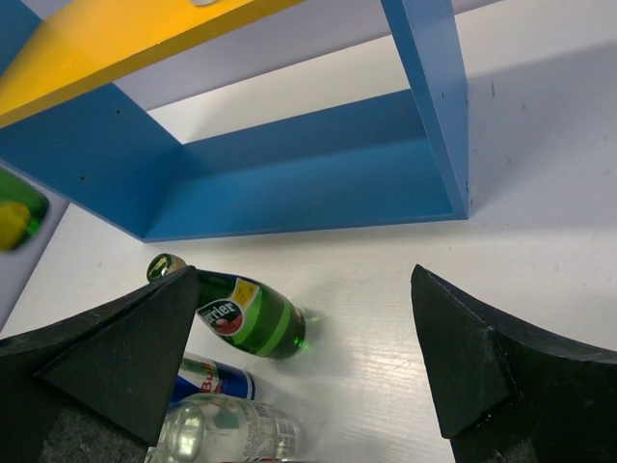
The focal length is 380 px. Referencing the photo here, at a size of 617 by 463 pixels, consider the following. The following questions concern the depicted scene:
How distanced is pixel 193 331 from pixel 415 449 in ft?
0.99

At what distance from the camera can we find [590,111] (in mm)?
383

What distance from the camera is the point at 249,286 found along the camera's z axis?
340 millimetres

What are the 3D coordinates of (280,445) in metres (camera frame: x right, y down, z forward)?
(-0.032, 0.190, 0.332)

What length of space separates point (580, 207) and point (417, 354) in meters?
0.20

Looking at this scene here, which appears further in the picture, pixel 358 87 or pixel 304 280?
pixel 358 87

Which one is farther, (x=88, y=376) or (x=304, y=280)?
(x=304, y=280)

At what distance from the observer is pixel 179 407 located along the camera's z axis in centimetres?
28.3

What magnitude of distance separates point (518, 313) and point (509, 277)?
35 mm

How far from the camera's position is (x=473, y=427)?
0.294ft

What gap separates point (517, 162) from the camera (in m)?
0.39

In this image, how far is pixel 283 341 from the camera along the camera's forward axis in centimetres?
37.6

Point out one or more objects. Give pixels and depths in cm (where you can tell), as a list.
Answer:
- clear bottle (228, 430)
- can (214, 377): 35.5 cm
- table (541, 145): 39.0 cm

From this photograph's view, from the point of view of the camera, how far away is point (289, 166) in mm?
538

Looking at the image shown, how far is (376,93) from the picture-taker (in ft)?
1.76

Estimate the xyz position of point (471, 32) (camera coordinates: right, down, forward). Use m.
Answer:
(0.212, -0.268, 0.510)

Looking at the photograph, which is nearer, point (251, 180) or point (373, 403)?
point (373, 403)

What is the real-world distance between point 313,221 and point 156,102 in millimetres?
583
